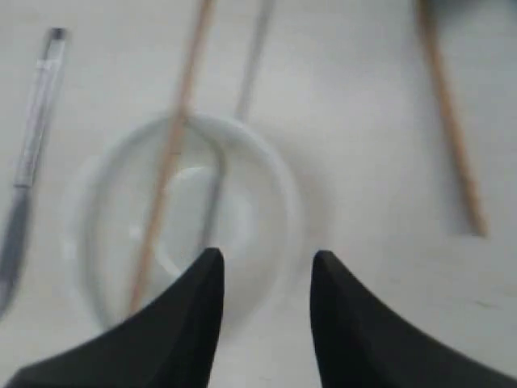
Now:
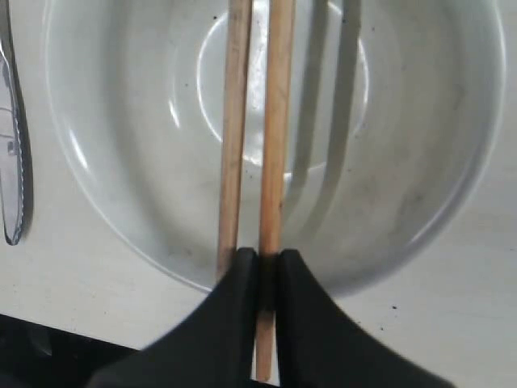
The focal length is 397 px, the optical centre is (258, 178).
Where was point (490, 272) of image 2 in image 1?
hidden
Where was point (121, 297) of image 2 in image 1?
hidden
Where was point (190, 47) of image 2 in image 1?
[147, 194]
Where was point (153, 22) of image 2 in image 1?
[125, 180]
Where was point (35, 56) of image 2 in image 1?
[40, 187]
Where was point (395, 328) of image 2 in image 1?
out of view
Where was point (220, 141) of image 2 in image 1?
[161, 255]
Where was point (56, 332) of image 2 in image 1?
out of view
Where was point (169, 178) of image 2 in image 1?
[122, 280]
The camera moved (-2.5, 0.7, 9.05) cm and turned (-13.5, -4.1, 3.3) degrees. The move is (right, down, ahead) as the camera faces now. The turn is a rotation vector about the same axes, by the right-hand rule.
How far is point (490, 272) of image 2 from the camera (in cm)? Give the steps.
In image 1: hidden, so can't triangulate
Depth by eye ≈ 15.8 cm
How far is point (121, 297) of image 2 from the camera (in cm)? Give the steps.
In image 1: hidden, so can't triangulate
Depth by eye ≈ 21.9 cm
